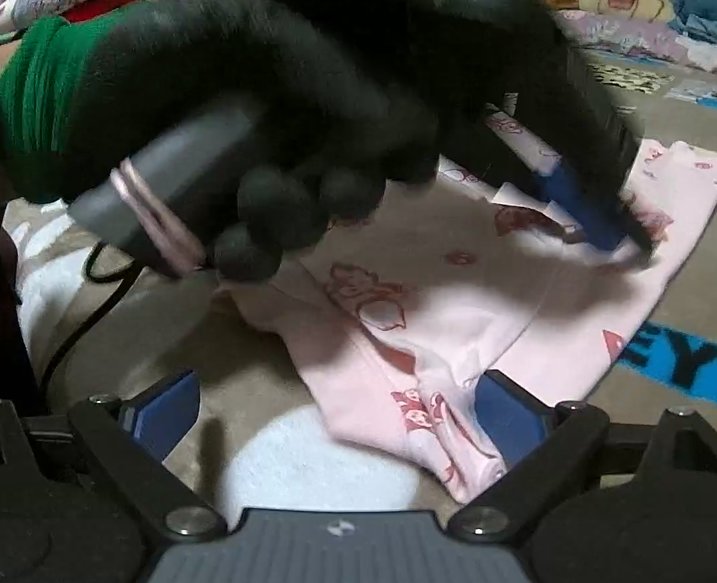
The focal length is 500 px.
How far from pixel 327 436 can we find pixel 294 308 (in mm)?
62

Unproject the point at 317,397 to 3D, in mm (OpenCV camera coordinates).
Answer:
(-13, 36, 164)

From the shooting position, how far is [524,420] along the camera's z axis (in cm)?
10.2

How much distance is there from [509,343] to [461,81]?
3.67 inches

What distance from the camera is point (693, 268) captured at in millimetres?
215

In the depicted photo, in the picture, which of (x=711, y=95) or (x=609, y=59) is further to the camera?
(x=609, y=59)

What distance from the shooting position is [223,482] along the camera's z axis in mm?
146

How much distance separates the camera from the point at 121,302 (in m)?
0.228

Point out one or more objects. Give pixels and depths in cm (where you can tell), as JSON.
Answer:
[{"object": "pink garment", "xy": [475, 303], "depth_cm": 19.4}, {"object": "black cable", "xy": [103, 309]}]

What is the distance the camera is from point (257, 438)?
6.27 inches

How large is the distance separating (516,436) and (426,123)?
0.357 ft

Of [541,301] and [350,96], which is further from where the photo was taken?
[541,301]

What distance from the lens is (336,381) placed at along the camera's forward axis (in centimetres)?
16.9

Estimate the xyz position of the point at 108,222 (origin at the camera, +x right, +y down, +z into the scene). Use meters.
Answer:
(-0.077, -0.020, 0.138)

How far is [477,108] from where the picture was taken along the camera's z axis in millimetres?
167

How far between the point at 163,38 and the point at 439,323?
0.139 m

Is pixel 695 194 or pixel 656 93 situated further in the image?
pixel 656 93

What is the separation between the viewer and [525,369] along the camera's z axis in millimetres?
162
